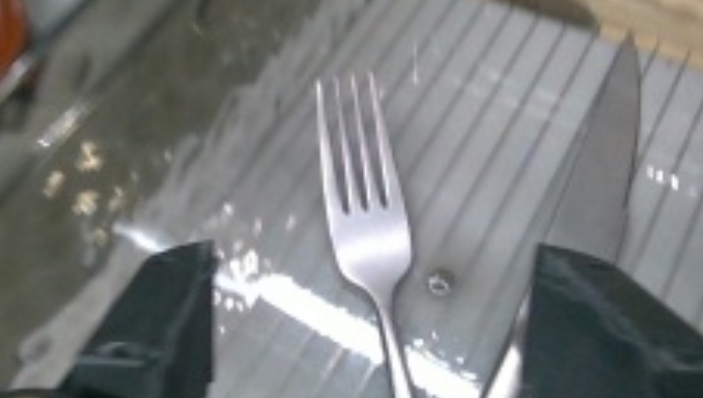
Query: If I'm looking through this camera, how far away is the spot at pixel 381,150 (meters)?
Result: Approx. 0.223 meters
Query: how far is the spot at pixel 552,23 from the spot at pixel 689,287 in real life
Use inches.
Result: Approx. 4.2 inches
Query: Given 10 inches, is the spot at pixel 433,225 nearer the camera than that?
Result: Yes
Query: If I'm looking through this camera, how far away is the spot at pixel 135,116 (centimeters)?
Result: Approx. 18.0 centimeters
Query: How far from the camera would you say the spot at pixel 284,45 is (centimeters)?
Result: Approx. 22.4 centimeters
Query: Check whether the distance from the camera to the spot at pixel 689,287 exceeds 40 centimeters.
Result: No
